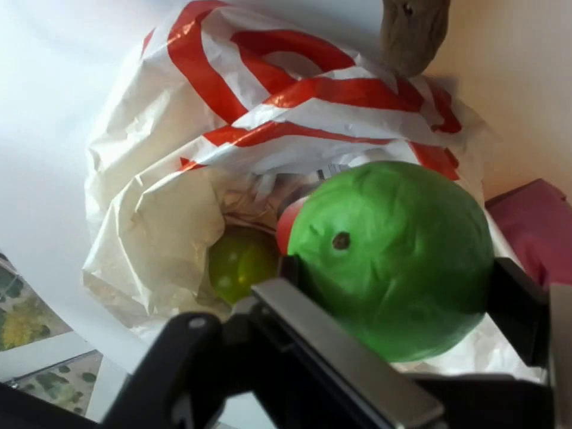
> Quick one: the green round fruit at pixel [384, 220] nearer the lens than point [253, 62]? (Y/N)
Y
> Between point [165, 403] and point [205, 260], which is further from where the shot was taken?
Point [205, 260]
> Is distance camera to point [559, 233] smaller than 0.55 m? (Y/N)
Y
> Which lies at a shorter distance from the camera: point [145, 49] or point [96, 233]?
Point [145, 49]
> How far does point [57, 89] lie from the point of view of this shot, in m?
About 0.346 m
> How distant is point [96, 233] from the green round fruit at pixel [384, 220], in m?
About 0.302 m
